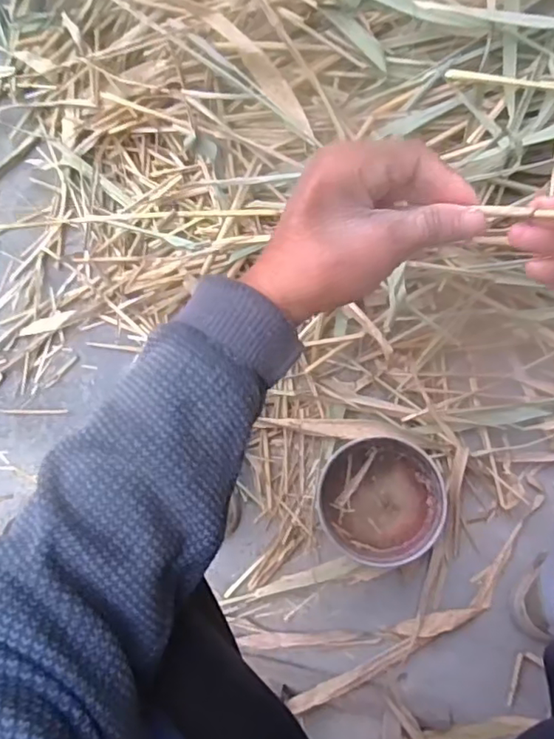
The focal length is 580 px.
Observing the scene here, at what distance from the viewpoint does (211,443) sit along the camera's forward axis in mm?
297

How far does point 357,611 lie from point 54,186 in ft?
2.517

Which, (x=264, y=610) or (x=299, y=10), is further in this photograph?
(x=264, y=610)

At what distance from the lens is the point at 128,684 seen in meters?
0.274

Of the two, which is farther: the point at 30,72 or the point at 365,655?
the point at 30,72

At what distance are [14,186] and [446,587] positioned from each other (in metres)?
0.877

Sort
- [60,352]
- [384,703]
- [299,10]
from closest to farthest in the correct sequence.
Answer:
[299,10], [384,703], [60,352]

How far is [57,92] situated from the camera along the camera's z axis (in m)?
0.877

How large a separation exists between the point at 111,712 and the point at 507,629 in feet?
2.193

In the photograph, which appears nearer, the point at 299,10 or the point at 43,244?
the point at 299,10

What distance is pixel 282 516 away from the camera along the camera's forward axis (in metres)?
0.812

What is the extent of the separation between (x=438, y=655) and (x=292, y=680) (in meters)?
0.200

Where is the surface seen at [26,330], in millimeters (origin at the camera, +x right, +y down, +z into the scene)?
(-382, -59, 877)

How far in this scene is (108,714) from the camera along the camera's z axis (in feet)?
0.845

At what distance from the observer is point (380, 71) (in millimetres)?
667

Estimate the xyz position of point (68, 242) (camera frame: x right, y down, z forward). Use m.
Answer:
(-0.323, -0.197, 0.890)

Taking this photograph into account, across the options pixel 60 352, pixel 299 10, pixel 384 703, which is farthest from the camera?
pixel 60 352

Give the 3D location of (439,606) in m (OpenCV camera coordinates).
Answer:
(0.219, 0.318, 0.774)

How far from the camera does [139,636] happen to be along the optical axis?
287 mm

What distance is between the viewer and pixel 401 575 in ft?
2.534

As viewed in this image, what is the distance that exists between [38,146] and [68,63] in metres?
0.132

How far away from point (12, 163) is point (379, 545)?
79.5 cm

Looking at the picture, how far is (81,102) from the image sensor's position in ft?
2.847
